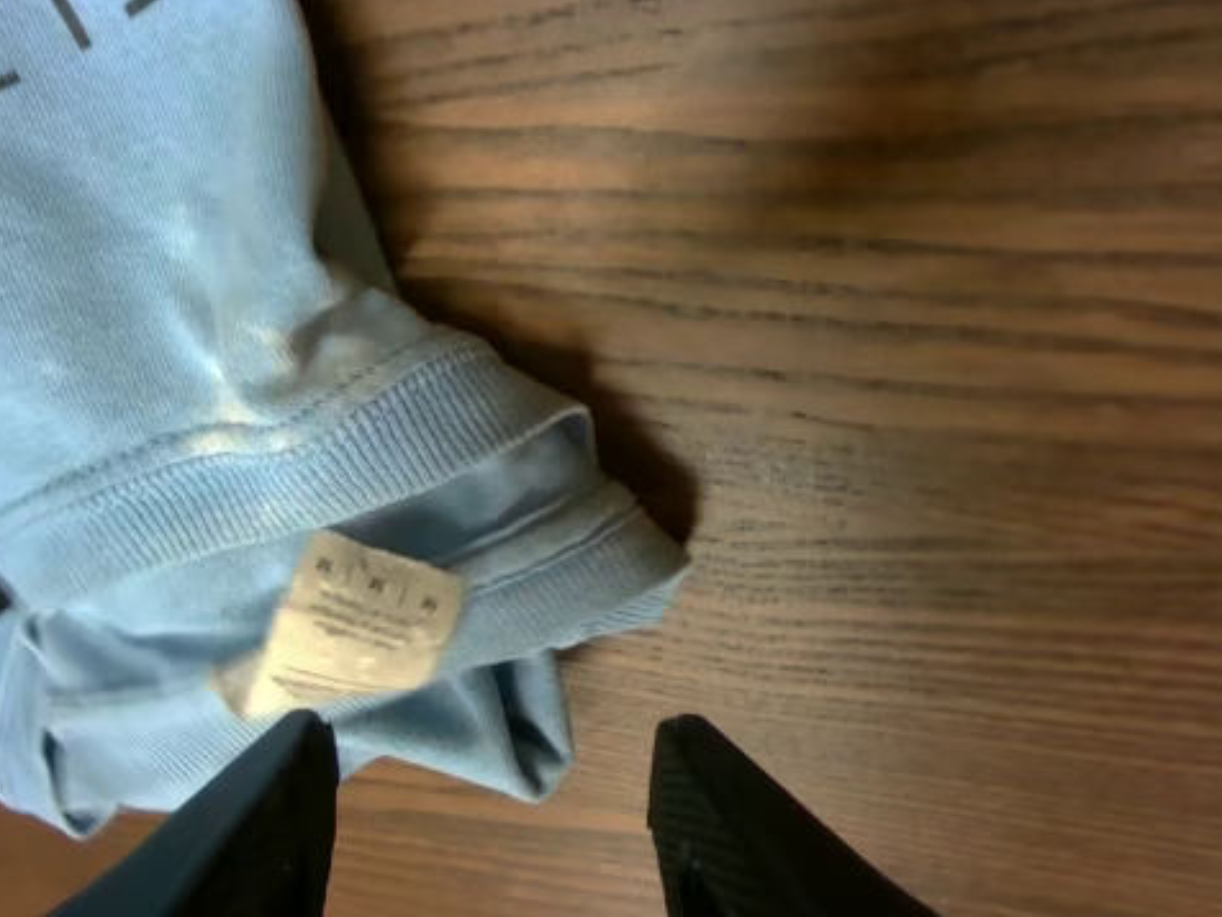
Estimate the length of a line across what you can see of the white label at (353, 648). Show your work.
Actual size: about 3.0 cm
Edge pixels: (282, 597), (409, 689)
Size in pixels = sqrt((409 - 282)^2 + (689 - 597)^2) = 157 px
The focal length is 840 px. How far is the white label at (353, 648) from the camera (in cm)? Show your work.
Depth = focal length * actual size / size in pixels = 840 * 3.0 / 157 = 16.1 cm
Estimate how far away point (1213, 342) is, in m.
0.114
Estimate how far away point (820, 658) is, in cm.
16.1
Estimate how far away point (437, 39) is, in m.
0.125
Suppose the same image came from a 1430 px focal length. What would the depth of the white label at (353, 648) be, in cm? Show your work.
Depth = focal length * actual size / size in pixels = 1430 * 3.0 / 157 = 27.3 cm
